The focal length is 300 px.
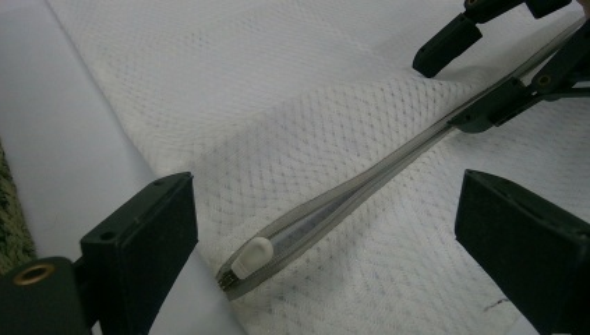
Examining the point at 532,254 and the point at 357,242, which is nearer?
the point at 532,254

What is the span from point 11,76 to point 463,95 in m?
0.337

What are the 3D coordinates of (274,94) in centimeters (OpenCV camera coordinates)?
(-1.5, -5.3, 22.0)

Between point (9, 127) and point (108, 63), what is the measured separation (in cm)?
8.1

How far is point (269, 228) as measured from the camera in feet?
0.506

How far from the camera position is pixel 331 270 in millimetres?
143

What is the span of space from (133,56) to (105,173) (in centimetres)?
12.0

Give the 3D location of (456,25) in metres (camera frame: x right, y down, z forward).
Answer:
(0.105, -0.092, 0.195)

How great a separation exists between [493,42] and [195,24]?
26.5 centimetres

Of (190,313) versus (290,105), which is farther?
(290,105)

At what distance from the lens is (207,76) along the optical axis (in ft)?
0.763

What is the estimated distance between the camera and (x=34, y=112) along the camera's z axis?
8.23 inches

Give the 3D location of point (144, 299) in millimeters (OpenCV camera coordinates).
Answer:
(-34, 30, 68)

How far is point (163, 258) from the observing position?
76 millimetres

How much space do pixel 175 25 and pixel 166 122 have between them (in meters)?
0.127

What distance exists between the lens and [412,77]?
0.197 metres

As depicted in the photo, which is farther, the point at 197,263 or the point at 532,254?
the point at 197,263

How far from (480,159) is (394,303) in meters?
0.108

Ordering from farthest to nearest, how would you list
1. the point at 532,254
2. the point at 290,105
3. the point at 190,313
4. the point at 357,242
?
the point at 290,105 > the point at 357,242 > the point at 190,313 > the point at 532,254

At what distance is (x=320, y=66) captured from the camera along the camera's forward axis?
0.790 ft

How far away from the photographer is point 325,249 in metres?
0.149

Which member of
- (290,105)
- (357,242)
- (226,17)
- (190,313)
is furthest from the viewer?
(226,17)

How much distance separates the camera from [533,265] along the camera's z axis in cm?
6.8
